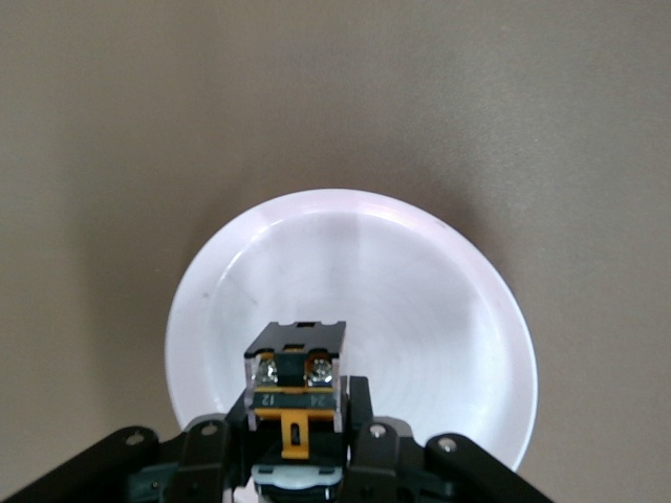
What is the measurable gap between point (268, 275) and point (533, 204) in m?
0.13

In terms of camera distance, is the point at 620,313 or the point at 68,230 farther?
the point at 68,230

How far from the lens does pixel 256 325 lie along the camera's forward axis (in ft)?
0.70

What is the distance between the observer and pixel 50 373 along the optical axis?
0.26 m

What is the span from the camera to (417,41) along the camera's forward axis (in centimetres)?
18.5

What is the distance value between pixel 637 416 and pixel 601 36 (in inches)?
6.67

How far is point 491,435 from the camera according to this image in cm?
19.1

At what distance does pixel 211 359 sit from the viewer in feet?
0.72

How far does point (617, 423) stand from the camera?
0.19 metres

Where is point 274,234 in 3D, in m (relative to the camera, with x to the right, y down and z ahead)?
(-0.032, -0.009, 0.200)

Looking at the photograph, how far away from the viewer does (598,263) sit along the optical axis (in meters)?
0.18

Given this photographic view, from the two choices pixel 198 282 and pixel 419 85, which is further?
pixel 198 282

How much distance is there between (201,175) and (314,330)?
0.12 metres

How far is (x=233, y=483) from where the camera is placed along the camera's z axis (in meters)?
0.10

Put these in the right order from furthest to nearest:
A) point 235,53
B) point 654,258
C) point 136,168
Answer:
point 136,168 → point 235,53 → point 654,258

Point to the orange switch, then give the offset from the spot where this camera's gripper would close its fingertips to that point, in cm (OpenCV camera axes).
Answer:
[295, 386], offset (-0.2, -2.0, -4.3)

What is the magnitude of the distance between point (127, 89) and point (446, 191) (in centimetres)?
17.9

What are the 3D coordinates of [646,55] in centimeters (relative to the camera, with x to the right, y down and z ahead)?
(12.7, -8.2, 16.6)
